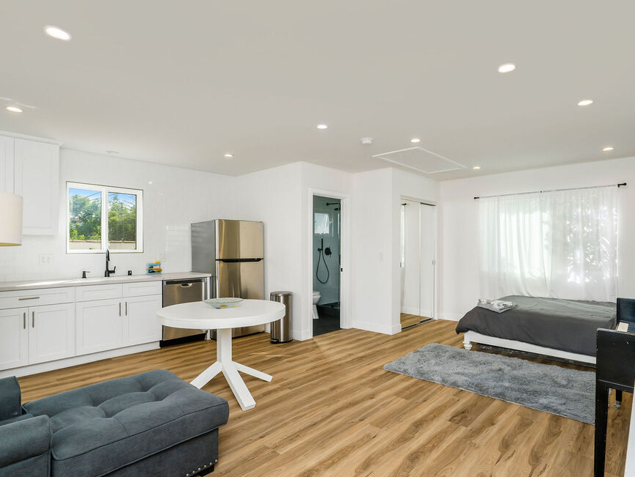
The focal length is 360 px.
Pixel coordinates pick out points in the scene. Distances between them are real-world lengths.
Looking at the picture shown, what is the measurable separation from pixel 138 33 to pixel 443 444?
119 inches

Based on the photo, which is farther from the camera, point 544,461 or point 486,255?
point 486,255

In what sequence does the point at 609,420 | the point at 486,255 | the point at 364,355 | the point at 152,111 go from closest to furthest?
the point at 609,420 < the point at 152,111 < the point at 364,355 < the point at 486,255

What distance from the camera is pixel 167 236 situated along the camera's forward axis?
5.37m

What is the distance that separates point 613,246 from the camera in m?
4.48

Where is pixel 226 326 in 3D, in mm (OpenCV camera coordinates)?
(-661, 645, 2671)

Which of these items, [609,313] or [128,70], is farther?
[609,313]

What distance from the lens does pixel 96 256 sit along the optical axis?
4746mm

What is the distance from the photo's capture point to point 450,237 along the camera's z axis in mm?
6129

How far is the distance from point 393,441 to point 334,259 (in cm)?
471

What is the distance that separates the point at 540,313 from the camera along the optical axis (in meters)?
3.82

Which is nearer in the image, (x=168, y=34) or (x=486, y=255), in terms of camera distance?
(x=168, y=34)

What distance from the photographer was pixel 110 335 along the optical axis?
421 cm

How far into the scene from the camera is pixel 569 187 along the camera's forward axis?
4.86m

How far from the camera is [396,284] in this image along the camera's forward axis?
521cm

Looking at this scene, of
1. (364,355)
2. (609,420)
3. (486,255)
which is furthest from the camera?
(486,255)

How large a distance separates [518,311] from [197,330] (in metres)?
4.06

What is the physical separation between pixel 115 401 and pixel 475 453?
2.13 metres

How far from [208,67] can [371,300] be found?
3.89m

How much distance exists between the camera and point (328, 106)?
9.90 feet

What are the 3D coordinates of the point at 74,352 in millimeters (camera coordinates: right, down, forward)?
(-2562, 1216, 3954)

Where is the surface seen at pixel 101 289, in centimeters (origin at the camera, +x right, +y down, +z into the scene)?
(-241, 57, 418)

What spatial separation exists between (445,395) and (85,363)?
378cm
